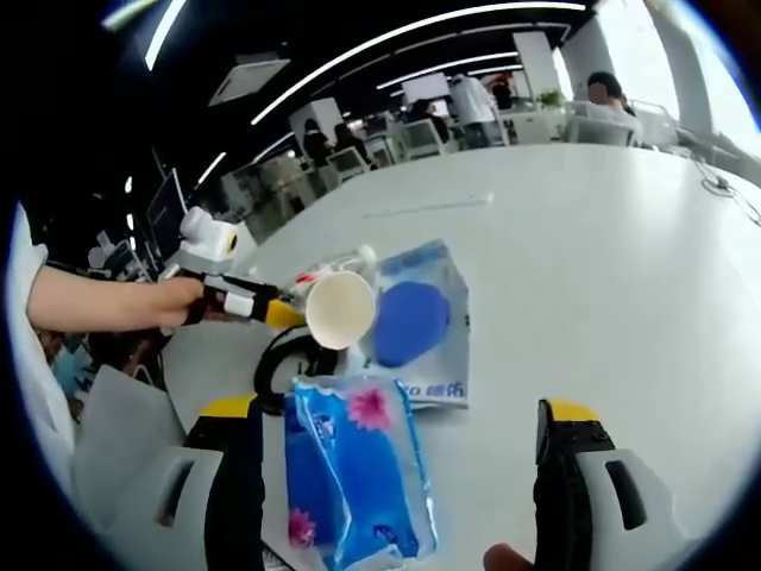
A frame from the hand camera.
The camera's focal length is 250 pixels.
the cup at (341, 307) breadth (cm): 6.8
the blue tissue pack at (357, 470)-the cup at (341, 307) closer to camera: blue tissue pack
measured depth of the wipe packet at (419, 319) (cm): 24.9
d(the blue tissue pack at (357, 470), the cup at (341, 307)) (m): 0.148
